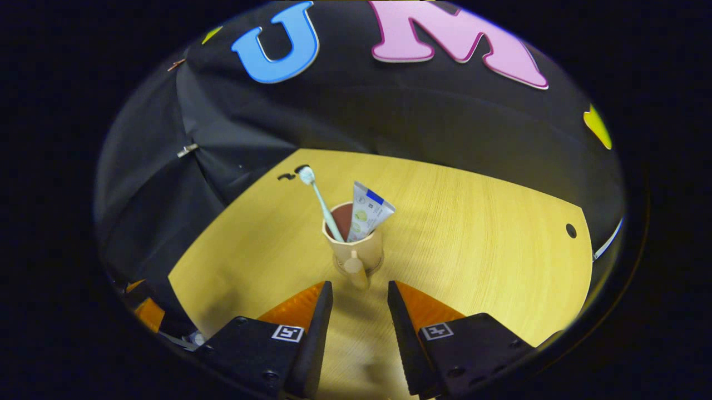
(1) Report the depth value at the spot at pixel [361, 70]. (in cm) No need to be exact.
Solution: 28
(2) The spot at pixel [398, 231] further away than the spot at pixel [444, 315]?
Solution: yep
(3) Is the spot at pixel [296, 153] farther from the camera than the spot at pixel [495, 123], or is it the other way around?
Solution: spot at pixel [296, 153]
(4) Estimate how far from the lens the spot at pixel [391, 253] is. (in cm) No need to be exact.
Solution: 30
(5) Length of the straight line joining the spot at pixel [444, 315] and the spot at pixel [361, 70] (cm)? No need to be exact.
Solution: 46
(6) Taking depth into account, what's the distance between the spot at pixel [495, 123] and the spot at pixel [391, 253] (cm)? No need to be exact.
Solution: 38
